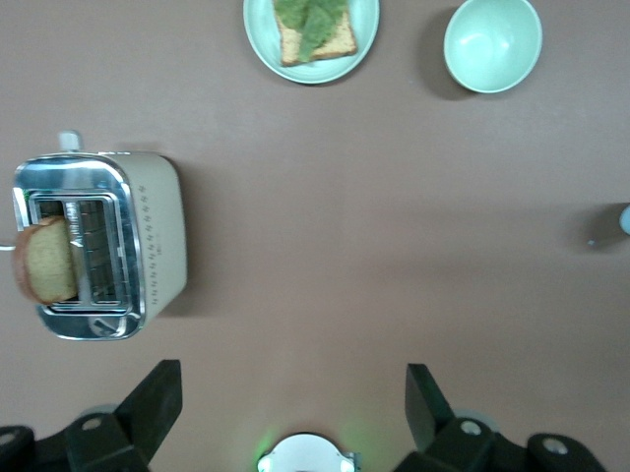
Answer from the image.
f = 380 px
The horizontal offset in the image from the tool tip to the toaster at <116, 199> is 24.1 cm to the left.
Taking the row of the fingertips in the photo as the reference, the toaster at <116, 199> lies above it.
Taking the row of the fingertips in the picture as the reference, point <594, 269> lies above it.
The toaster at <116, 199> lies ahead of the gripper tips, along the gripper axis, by 31.6 cm.
